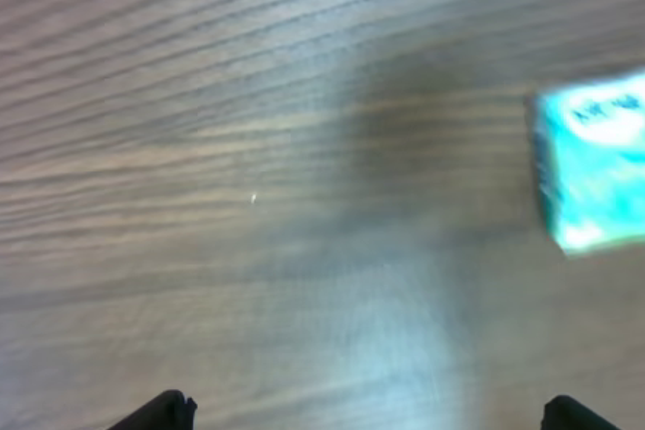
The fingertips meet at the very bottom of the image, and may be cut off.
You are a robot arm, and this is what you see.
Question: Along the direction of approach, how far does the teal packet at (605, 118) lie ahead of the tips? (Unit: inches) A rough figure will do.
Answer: 5

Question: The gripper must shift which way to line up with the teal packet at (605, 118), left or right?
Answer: right

